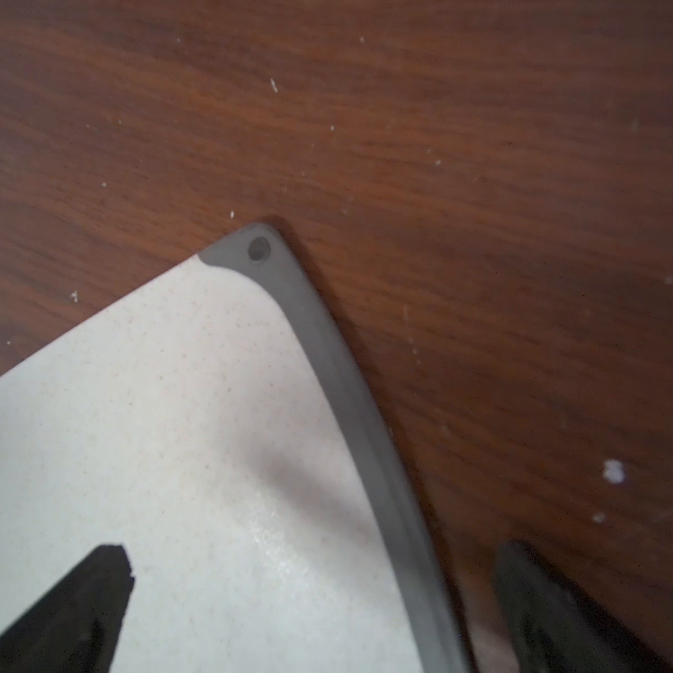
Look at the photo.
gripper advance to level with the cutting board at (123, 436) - 0.058 meters
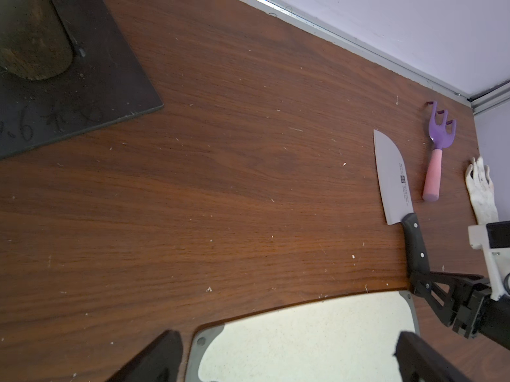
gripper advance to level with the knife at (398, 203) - 0.277 meters
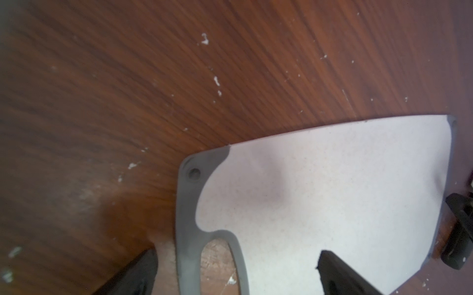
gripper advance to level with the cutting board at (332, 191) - 0.053 meters
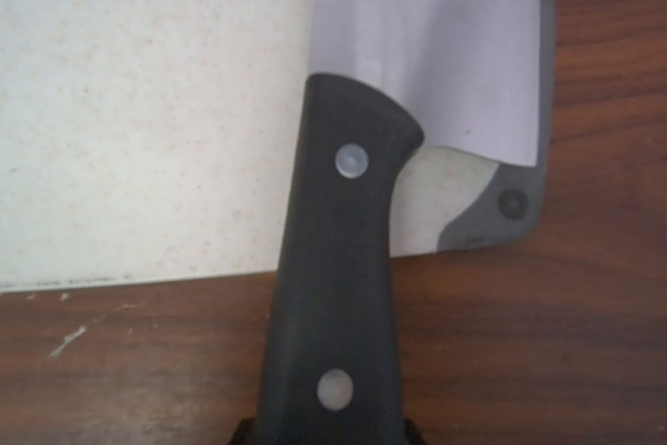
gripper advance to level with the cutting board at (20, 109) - 0.041 meters
